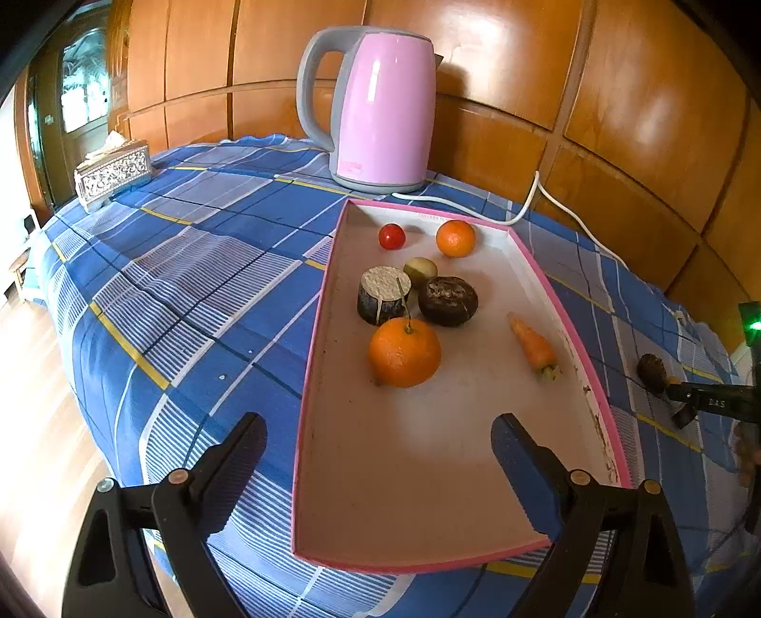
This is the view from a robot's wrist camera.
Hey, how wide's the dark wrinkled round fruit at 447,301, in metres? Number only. 0.044
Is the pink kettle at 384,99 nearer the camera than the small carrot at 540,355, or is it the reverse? small carrot
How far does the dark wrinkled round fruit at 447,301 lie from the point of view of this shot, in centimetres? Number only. 20.0
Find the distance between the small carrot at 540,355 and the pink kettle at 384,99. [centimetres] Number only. 33.5
